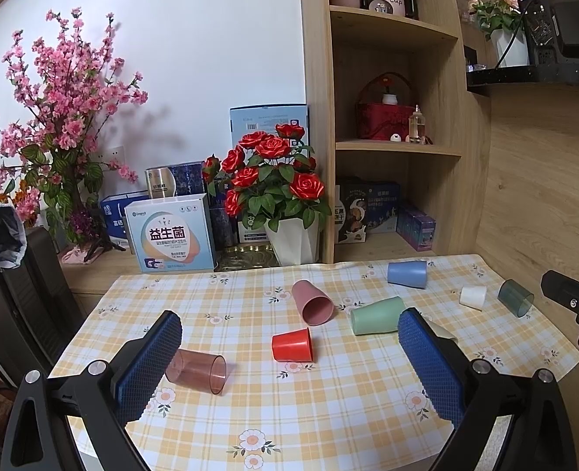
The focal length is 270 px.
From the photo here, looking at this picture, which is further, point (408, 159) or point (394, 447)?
point (408, 159)

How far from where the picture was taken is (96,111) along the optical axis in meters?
0.822

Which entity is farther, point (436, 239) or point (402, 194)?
point (402, 194)

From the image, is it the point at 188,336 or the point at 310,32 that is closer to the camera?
the point at 188,336

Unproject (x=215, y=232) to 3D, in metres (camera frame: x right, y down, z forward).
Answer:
(-0.263, -0.011, 0.935)

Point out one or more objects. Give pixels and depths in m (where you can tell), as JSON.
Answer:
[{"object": "red cup", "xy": [292, 345], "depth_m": 0.440}, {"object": "dark teal cup", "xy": [516, 298]}, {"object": "white cup", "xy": [473, 297], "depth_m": 0.531}, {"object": "green cup", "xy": [377, 315], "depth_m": 0.495}, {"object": "checked tablecloth", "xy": [333, 402], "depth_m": 0.373}, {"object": "blue cup", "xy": [407, 274], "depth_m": 0.646}]

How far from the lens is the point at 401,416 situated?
328 mm

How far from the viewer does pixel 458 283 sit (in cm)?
65.5

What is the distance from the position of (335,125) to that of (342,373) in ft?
2.768

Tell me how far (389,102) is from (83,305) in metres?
1.326

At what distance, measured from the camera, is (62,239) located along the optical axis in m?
0.972

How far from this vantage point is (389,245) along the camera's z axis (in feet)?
3.164

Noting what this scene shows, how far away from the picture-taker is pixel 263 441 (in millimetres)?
309

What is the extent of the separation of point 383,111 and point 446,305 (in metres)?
0.642

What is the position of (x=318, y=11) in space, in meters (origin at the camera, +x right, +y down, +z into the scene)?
(0.079, -0.613, 0.542)

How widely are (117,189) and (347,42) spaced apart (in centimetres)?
110.9

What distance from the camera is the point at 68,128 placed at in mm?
493

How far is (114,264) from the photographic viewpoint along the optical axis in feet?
2.917
